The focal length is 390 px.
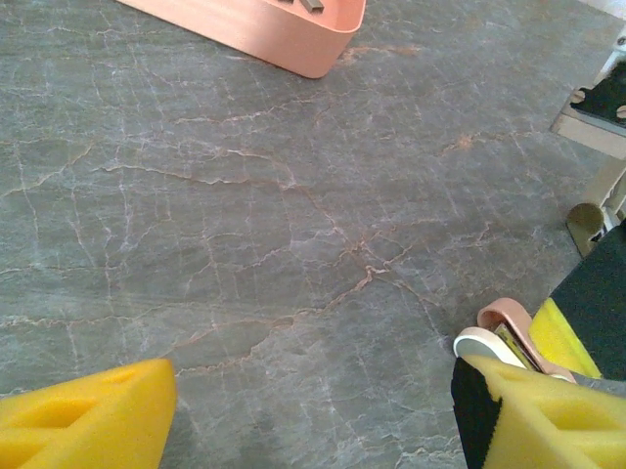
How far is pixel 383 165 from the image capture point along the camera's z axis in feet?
0.840

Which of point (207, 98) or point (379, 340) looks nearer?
point (379, 340)

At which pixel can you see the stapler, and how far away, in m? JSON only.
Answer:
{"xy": [509, 327], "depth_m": 0.201}

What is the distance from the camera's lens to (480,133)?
12.28 inches

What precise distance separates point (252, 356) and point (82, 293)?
76 mm

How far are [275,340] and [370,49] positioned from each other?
0.251m

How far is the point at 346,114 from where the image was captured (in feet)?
0.874

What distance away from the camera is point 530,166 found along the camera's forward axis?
0.314 metres

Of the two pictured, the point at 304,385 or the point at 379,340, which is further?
the point at 379,340

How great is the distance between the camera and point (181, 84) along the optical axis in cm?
22.9

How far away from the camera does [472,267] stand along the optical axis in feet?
0.792

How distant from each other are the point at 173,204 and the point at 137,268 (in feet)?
0.122

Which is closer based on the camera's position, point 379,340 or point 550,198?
point 379,340

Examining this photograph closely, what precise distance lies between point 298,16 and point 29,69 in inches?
5.85

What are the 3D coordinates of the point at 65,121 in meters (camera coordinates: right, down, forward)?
(-0.123, -0.058, 0.192)

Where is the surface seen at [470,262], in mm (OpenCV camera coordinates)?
(103, 17, 242)

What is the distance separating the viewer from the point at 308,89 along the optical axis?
0.870 feet

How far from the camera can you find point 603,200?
27.3 cm
